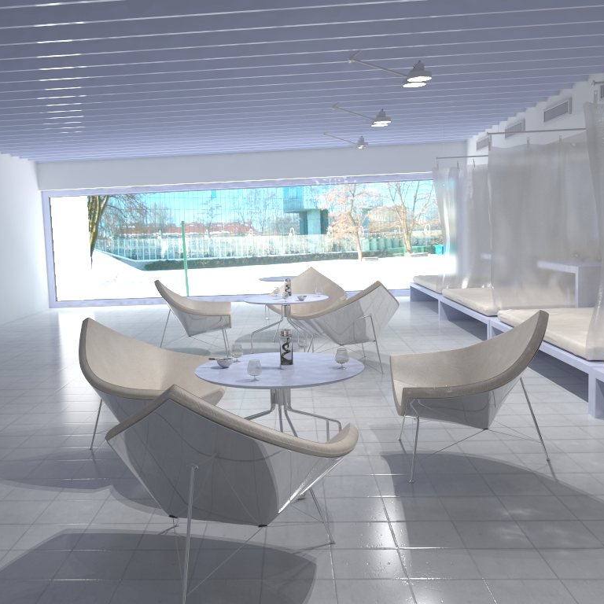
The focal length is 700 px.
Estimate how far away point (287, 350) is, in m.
3.343
